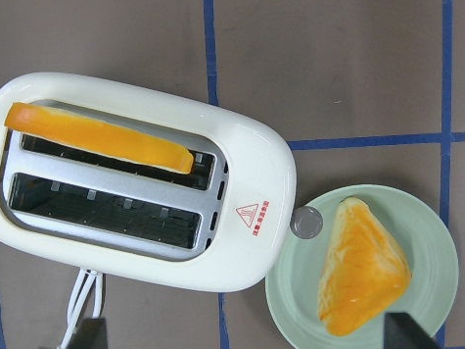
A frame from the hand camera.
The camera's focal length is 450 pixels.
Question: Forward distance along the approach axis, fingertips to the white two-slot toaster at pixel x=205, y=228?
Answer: about 15.4 centimetres

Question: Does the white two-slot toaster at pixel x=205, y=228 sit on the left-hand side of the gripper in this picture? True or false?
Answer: true

